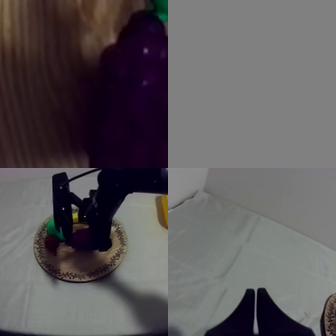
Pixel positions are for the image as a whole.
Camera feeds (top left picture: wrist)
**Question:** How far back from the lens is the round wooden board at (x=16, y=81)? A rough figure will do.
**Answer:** Its depth is about 192 mm.

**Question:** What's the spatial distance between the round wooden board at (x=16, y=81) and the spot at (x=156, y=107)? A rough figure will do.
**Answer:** Approximately 76 mm.

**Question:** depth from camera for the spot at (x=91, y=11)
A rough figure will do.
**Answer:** I'd say 193 mm.

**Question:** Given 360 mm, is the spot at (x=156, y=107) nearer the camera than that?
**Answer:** yes

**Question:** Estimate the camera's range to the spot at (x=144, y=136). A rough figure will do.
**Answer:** It's roughly 167 mm from the lens.

